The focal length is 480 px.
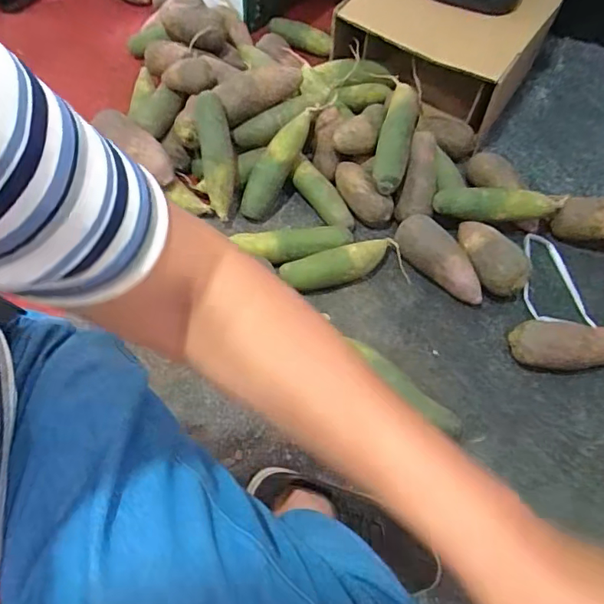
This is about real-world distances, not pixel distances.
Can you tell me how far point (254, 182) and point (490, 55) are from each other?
23.98 inches

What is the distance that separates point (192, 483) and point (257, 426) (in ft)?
1.300

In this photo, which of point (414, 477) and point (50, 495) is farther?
point (50, 495)

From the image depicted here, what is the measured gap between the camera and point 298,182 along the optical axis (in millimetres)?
844

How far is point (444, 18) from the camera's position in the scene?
3.077 feet

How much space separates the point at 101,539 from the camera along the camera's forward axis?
24.1cm

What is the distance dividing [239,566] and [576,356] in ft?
2.033

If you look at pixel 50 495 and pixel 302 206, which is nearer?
pixel 50 495

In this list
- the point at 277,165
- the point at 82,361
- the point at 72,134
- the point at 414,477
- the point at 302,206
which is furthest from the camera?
the point at 302,206

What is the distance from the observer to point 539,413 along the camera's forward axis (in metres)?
0.701

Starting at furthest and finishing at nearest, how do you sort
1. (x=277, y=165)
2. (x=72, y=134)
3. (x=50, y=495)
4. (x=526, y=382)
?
1. (x=277, y=165)
2. (x=526, y=382)
3. (x=50, y=495)
4. (x=72, y=134)

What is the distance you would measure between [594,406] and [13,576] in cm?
72.8

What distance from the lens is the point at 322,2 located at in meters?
1.229

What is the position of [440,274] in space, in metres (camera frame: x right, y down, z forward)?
(0.217, -0.044, 0.751)

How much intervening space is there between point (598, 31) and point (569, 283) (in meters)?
0.568

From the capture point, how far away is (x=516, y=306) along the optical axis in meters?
0.785

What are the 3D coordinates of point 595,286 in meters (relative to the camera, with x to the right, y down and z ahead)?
(0.514, -0.028, 0.839)

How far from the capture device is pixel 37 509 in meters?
0.263

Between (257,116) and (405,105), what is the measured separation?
0.832ft

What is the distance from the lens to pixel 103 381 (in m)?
0.313

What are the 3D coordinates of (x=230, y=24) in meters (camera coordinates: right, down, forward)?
(-0.153, -0.593, 1.025)

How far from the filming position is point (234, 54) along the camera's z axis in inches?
40.41

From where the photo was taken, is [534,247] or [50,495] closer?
[50,495]
